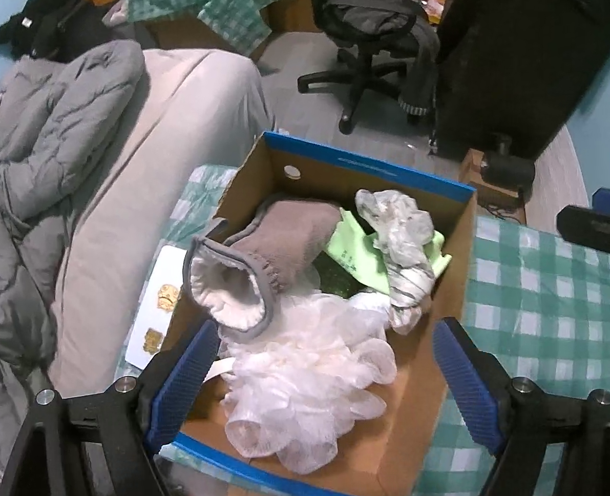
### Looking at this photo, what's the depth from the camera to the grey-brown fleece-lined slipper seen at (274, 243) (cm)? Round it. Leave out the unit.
24

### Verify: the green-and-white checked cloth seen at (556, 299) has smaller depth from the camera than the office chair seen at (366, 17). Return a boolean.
True

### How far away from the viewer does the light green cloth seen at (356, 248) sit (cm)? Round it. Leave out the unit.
31

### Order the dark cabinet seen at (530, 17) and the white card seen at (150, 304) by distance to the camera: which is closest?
white card

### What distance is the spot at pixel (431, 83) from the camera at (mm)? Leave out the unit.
1027

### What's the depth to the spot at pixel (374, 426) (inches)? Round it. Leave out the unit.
12

